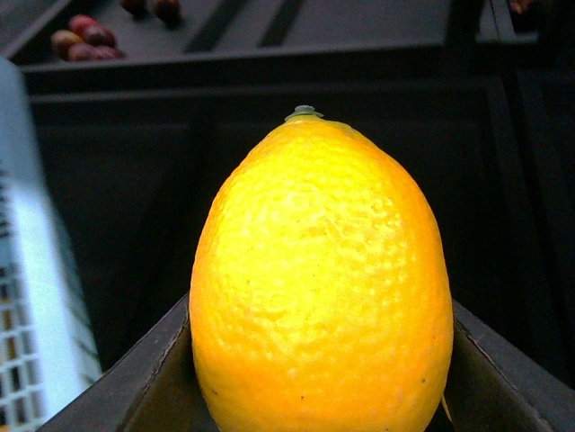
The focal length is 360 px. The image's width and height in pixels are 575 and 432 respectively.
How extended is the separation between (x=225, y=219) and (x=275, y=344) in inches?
1.03

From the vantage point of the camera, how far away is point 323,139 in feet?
0.25

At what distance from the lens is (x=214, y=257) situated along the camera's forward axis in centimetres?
6.9

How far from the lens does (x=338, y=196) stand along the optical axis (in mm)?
66

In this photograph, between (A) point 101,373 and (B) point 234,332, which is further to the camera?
(A) point 101,373

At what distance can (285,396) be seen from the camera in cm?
6.1

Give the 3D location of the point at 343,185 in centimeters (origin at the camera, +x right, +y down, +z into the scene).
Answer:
(1.0, -0.6, 6.7)

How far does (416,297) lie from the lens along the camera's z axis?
65mm

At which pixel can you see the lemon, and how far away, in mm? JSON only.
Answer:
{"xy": [321, 288], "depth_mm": 62}

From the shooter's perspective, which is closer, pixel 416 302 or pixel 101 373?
pixel 416 302

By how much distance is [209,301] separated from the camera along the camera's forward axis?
0.223ft

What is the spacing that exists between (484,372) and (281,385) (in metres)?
0.04

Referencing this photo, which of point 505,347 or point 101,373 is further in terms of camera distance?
point 101,373

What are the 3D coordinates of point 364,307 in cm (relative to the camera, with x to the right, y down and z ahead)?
(1.3, 1.5, 6.2)

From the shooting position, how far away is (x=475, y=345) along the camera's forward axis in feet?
0.24

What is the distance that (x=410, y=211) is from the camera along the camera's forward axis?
0.233ft

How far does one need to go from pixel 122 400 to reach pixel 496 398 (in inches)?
2.74
